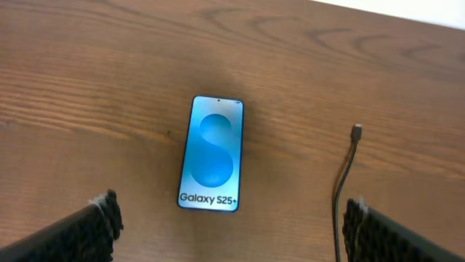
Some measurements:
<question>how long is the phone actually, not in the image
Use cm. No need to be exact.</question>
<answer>15 cm</answer>
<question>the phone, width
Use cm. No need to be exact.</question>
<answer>7 cm</answer>
